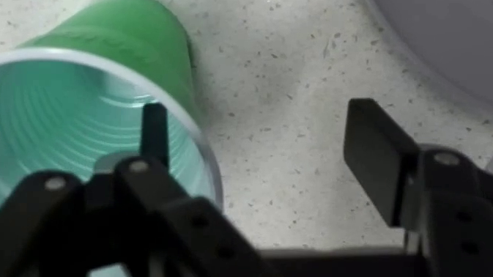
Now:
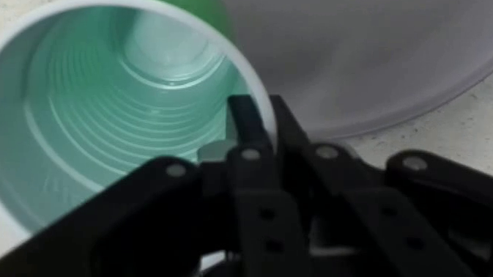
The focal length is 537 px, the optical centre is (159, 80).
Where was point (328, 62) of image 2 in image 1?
out of view
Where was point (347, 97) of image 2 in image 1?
out of view
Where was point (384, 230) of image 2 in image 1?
on the gripper
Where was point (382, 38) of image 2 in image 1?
out of view
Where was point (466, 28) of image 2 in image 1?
out of view
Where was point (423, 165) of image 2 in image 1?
on the gripper
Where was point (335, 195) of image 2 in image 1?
on the gripper
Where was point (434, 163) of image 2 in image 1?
on the gripper
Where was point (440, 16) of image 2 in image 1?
out of view
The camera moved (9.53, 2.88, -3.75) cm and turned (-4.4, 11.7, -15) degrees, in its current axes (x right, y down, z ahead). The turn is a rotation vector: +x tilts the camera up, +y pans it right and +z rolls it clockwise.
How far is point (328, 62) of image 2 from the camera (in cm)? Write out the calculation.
In image 1: out of view, so can't triangulate
Depth ≈ 29.7 cm
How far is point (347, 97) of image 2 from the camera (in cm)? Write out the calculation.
In image 1: out of view, so can't triangulate
Depth ≈ 30.5 cm
